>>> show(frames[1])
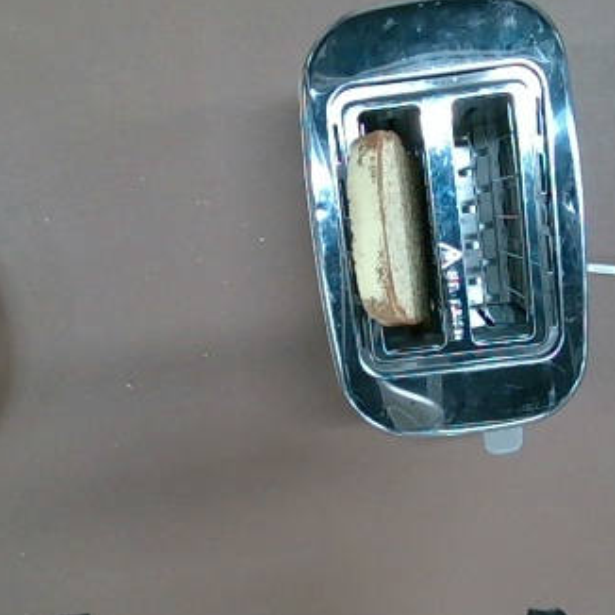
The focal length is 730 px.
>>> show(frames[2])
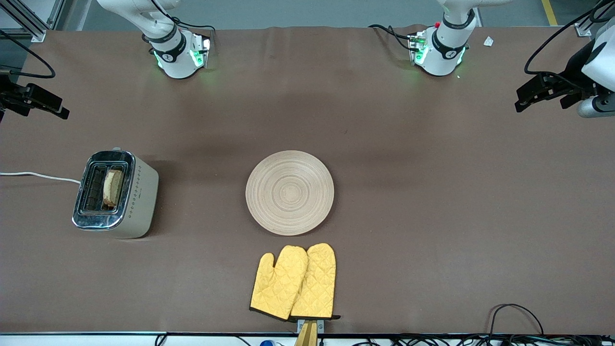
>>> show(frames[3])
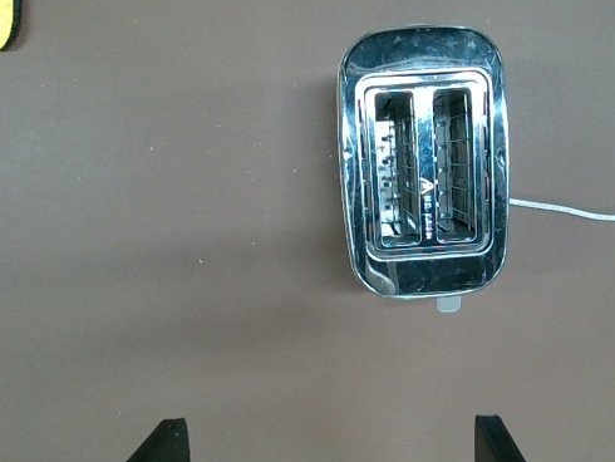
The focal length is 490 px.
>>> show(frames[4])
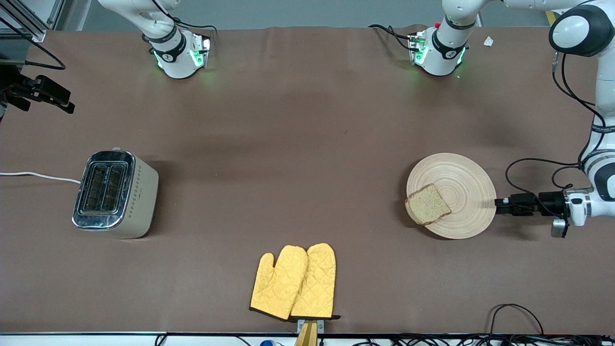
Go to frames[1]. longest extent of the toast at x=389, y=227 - 11cm.
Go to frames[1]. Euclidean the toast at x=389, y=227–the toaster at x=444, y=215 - 4cm.
